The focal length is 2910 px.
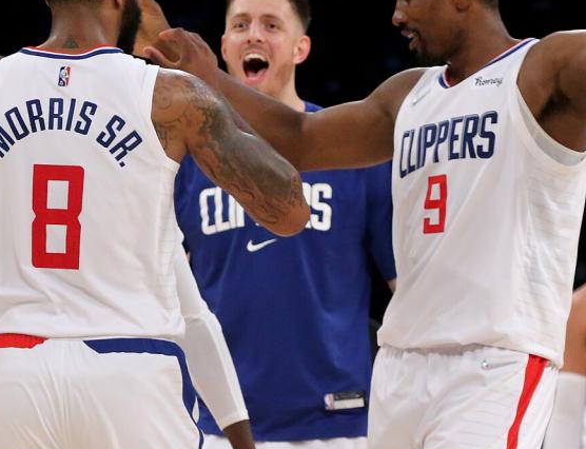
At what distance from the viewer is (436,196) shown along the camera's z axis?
8511 mm

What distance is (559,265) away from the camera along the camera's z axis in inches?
329

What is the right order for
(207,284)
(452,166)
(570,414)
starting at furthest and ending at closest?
(570,414) > (207,284) > (452,166)

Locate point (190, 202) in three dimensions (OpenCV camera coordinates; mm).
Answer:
(-380, -80, 10770)

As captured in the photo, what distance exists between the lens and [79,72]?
24.2 ft

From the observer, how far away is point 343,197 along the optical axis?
1058 centimetres

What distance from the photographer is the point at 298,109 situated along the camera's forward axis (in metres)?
11.0

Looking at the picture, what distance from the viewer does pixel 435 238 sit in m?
8.45

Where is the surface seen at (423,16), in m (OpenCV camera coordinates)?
(0.40, -0.63, 8.84)

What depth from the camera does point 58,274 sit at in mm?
7226

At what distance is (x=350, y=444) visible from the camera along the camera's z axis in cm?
1027

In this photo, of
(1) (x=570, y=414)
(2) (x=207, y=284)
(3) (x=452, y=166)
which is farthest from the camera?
(1) (x=570, y=414)

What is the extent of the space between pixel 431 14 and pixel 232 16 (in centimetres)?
263

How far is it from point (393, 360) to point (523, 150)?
79cm

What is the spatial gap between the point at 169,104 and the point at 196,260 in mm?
3508

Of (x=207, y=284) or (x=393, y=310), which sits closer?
(x=393, y=310)

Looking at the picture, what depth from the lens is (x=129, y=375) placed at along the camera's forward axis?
714 centimetres

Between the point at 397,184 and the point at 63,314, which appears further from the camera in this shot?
the point at 397,184

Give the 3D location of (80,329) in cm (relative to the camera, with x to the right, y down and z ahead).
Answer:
(-52, 26, 716)

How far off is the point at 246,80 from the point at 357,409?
4.91 feet

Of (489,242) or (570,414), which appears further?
(570,414)

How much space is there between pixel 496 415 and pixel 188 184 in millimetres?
3100

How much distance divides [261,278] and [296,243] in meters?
0.19
